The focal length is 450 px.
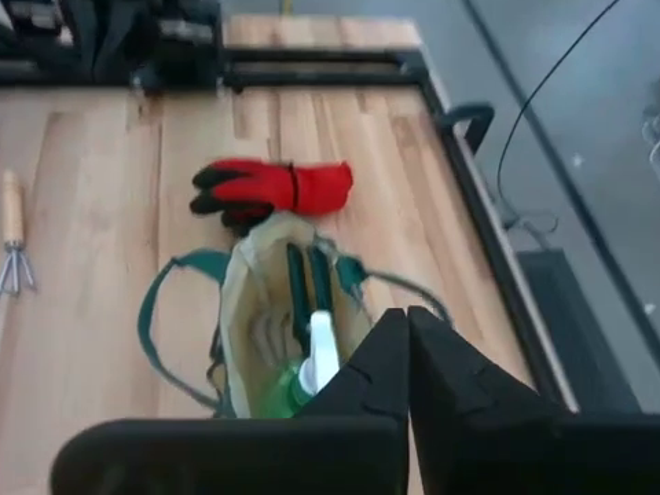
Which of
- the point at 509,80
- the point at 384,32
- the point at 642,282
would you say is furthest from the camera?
the point at 509,80

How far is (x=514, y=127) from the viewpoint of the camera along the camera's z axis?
6.610 ft

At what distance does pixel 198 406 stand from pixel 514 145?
189.9 cm

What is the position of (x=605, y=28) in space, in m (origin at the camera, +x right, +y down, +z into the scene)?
(1.698, -1.353, 2.603)

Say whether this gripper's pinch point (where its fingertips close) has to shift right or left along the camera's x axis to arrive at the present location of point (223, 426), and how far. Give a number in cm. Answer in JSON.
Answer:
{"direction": "left", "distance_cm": 2.7}

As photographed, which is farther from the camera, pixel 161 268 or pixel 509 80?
pixel 509 80

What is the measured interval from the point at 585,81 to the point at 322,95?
2.200m

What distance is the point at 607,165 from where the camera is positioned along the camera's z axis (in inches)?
76.75

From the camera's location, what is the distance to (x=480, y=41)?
92.54 inches

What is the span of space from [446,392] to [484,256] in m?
0.525

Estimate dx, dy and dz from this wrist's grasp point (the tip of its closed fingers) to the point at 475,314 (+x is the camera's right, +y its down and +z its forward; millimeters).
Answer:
(153, 60, 408)

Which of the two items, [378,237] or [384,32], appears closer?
[378,237]

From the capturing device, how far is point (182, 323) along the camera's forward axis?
475 millimetres

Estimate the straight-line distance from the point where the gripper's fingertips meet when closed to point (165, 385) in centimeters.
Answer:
39.3

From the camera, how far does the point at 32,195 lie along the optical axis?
1.764 feet

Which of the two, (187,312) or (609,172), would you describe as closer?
(187,312)

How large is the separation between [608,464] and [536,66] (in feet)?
8.854

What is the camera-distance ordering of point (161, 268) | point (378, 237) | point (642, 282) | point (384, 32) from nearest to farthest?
point (161, 268), point (378, 237), point (384, 32), point (642, 282)

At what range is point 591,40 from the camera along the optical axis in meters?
2.508

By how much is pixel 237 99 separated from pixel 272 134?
0.272 feet

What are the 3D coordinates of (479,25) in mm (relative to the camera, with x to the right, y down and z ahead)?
(839, -1249, 2439)

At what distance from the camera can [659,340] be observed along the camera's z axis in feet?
4.913

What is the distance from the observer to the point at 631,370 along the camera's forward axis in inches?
56.24

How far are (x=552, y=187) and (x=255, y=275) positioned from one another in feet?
5.800

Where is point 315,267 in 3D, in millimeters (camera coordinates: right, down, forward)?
(-12, 18, 399)

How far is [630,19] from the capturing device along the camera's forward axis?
269.2 centimetres

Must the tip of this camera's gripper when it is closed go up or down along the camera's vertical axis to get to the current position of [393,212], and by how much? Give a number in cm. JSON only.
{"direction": "up", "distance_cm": 6.5}
